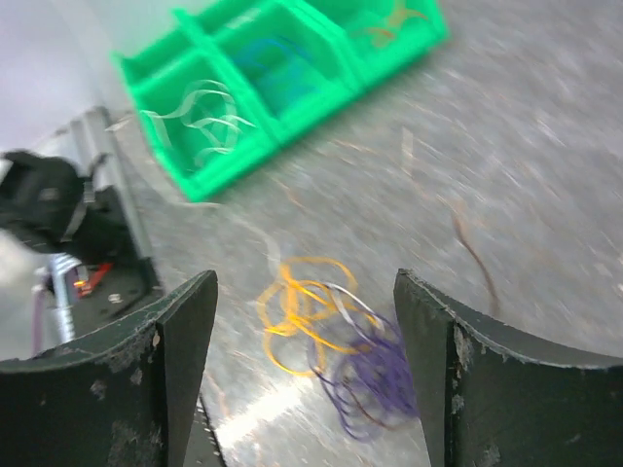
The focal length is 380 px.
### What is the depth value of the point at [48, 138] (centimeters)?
65.2 centimeters

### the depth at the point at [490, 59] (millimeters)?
444 millimeters

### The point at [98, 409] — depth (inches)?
2.6 inches

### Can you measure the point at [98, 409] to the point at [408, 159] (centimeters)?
39.3 centimeters

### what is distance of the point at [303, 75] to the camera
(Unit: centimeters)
52.7 centimeters

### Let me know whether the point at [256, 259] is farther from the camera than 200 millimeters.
yes

